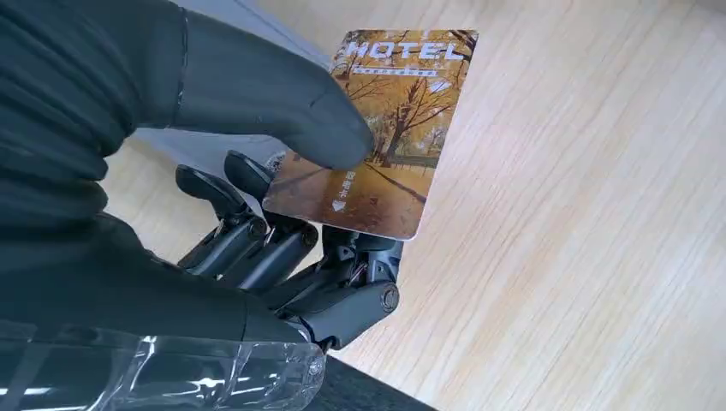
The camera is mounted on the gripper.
The depth of pixel column 556, row 35 is 246 millimetres.
In this image, the depth of pixel column 687, row 199 is roughly 291 millimetres.
Pixel column 591, row 173 lies at roughly 267 millimetres from the camera.
Along the camera's viewing axis, pixel column 701, row 87 is 278 millimetres out.
